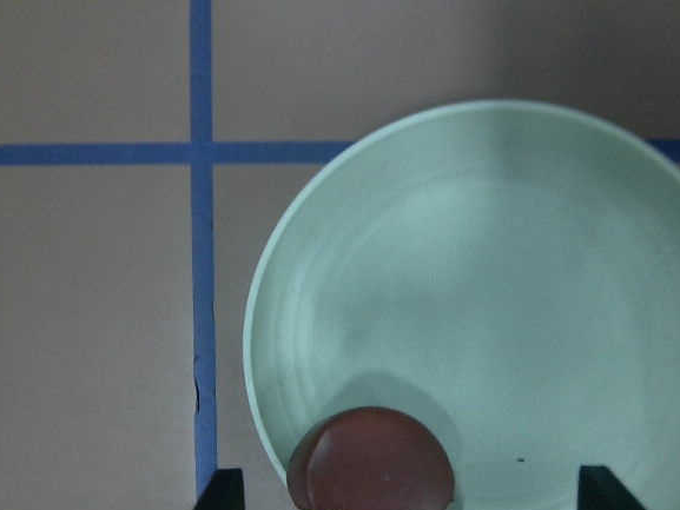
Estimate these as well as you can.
### fingers -> the pale green plate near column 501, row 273: lateral, vertical, depth? A rough figure will do. Don't use digits.
right by forty-six millimetres, then up by fifty-four millimetres, then forward by seventy-seven millimetres

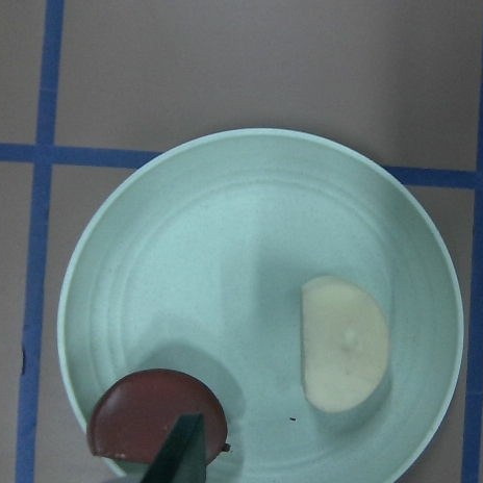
### fingers -> the pale green plate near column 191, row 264: lateral, vertical, depth? A rough figure will do. Don't use digits.
left by seventy-six millimetres, then up by forty millimetres, then forward by one hundred millimetres

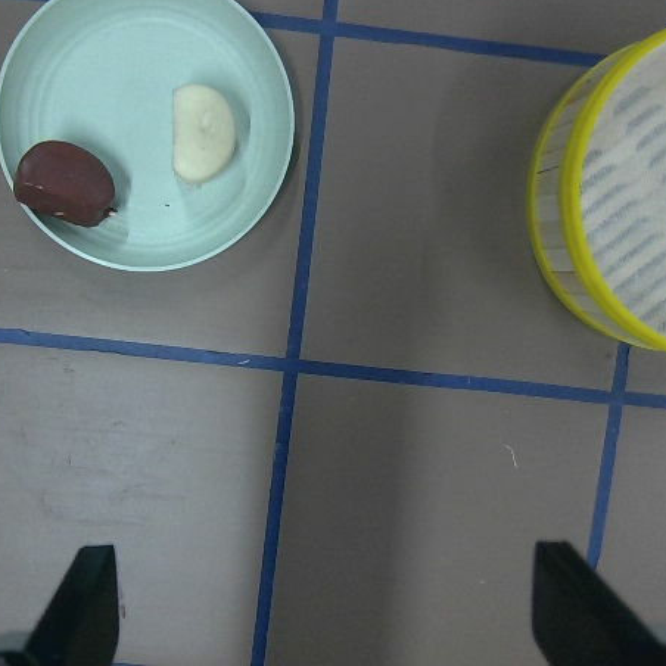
### fingers -> the pale green plate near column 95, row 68: lateral, vertical, depth? A rough figure will do. Don't use digits.
left by one hundred thirty-two millimetres, then up by one hundred ninety-four millimetres, then forward by three hundred thirty-two millimetres

